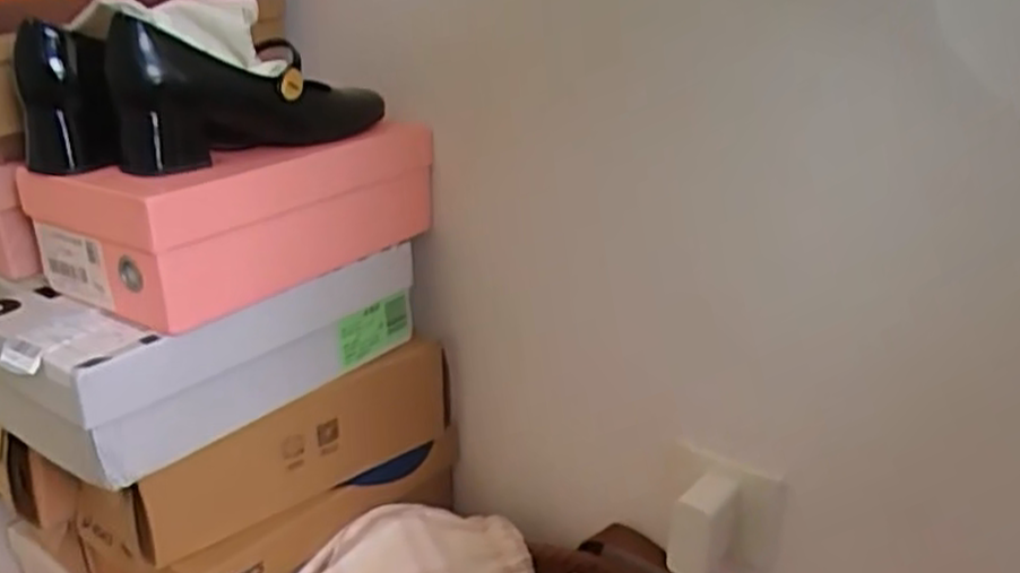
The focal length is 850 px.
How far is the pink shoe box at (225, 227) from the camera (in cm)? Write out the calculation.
Opposite edges: (41, 258), (432, 208)
True span ≈ 31.8 cm
Span in pixels = √((432 − 41)² + (258 − 208)²) = 394 px
Distance = focal length × true span ÷ span in pixels = 850 × 31.8 ÷ 394 = 68.6 cm
